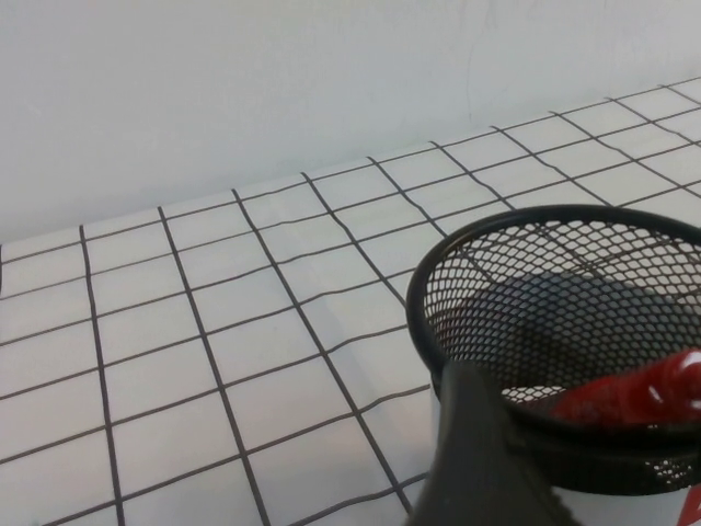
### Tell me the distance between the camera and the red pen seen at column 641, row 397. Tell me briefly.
Around 118 mm.

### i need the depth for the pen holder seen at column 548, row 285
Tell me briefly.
Approximately 211 mm.

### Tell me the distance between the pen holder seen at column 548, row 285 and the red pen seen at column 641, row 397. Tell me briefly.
Roughly 96 mm.

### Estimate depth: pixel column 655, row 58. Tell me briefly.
Its depth is about 508 mm.

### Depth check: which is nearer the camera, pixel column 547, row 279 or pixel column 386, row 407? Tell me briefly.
Pixel column 547, row 279 is nearer.

